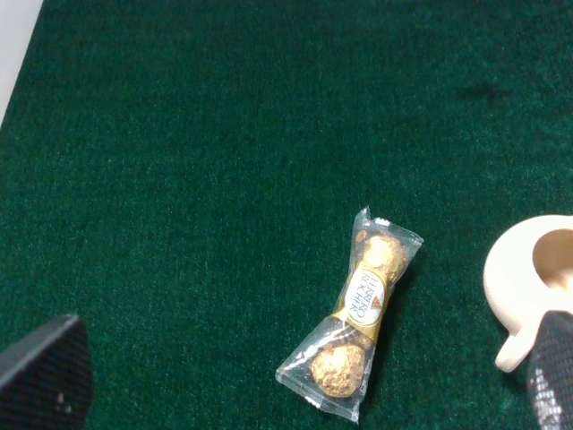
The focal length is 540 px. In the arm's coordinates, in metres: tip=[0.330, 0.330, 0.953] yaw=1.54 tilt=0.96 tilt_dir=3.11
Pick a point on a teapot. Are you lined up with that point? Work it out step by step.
Teapot: pixel (529, 287)
Spot straight below the gripper: below the image
Gap right in the image ≈ 0.141 m
Gap up in the image ≈ 0.096 m
Image right, in the arm's axes = (cos(yaw), sin(yaw)) = (cos(1.54), sin(1.54)) = (0.031, 1.000)
Image up, in the arm's axes = (-sin(yaw), cos(yaw)) = (-1.000, 0.031)
Move = gap right · image right + gap up · image up = 0.141 · (0.031, 1.000) + 0.096 · (-1.000, 0.031) = (-0.092, 0.144) m
Goal = tip + move = (0.330, 0.330) + (-0.092, 0.144) = (0.238, 0.474) m
Length of the move = √((-0.092)² + 0.144²) = 0.171 m
Lined up (within 0.02 m)? 0.171 ≥ 0.02, so no
